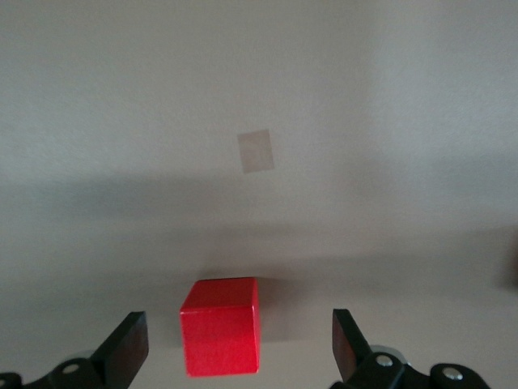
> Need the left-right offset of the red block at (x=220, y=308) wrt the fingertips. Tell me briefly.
It comes to 1.6 cm to the left.
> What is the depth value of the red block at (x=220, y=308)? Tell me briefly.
That's 20.3 cm.
